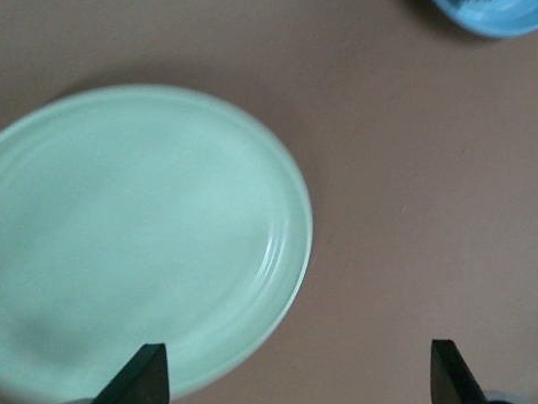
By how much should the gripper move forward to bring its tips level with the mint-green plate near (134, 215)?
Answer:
96 mm
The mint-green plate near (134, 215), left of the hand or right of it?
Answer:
left
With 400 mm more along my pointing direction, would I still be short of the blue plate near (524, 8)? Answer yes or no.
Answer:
no
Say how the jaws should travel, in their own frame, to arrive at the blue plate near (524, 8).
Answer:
right: 154 mm; up: 177 mm; forward: 180 mm
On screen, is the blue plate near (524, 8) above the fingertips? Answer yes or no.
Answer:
yes
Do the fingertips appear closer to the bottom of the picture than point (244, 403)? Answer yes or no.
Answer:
no
